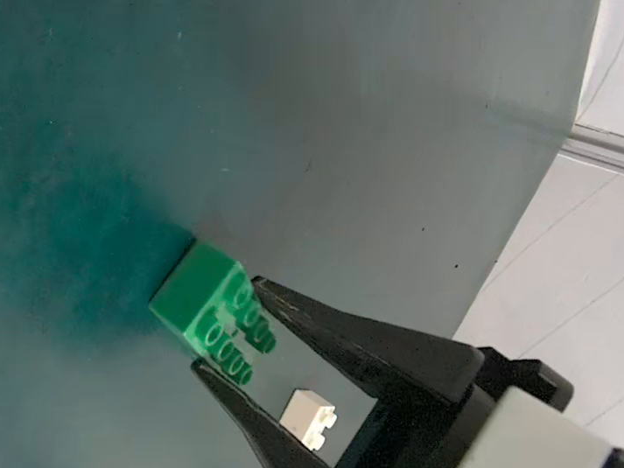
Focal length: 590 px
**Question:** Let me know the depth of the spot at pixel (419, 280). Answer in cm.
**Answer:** 53.7 cm

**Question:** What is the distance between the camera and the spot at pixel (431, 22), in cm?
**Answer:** 32.1 cm

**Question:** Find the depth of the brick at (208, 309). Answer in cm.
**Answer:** 20.5 cm

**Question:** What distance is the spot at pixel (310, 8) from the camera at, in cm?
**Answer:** 21.7 cm

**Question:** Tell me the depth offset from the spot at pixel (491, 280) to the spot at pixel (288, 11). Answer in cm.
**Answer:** -68.3 cm

